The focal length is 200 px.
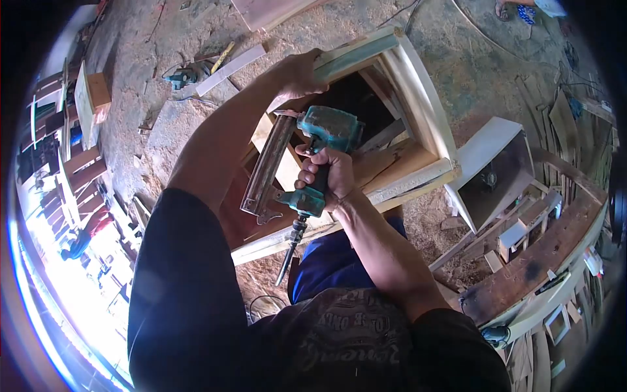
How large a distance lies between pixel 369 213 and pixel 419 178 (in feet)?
0.49

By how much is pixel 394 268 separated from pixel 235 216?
54.6 cm

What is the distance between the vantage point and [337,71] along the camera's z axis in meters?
0.31

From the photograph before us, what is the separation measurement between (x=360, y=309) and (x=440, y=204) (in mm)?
1107

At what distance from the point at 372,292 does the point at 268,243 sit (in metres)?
0.31

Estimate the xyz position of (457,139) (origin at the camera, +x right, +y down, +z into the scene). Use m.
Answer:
(0.811, -0.348, 0.950)

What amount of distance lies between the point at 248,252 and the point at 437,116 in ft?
1.91

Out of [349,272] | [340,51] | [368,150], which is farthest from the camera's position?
[368,150]

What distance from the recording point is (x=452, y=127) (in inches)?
36.46

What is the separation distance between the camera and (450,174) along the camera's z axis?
359 millimetres

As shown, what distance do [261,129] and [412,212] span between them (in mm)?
1108

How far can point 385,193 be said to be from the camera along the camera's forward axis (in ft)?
1.34

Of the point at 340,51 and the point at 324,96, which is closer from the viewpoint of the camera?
the point at 340,51

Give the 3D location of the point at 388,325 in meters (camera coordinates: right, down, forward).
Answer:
(0.097, 0.181, 0.231)

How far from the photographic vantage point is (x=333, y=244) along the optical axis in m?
0.61

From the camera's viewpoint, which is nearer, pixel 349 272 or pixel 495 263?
pixel 349 272

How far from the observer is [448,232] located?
119.1 centimetres

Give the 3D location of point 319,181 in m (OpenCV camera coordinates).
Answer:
(-0.002, -0.028, 0.338)

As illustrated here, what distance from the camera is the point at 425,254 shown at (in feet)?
4.27

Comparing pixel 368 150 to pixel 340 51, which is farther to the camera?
pixel 368 150

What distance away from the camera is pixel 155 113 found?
118.2 cm

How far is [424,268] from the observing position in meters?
0.29

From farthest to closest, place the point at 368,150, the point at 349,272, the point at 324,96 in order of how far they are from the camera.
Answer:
the point at 324,96 > the point at 368,150 > the point at 349,272
